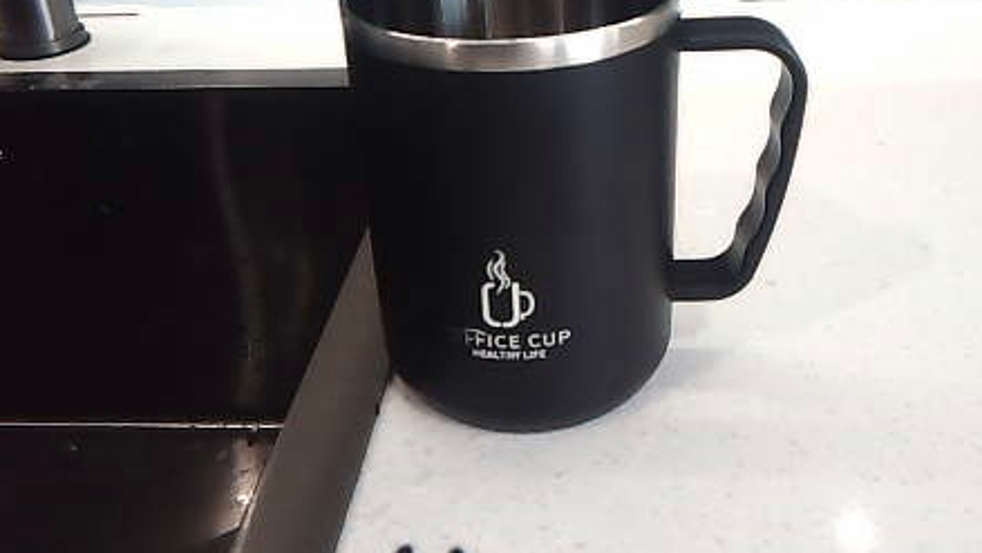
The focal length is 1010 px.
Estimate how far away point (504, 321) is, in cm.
24.6
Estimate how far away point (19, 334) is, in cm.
53.8
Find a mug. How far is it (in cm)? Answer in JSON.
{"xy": [508, 70], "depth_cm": 21.6}
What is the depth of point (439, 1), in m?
0.276
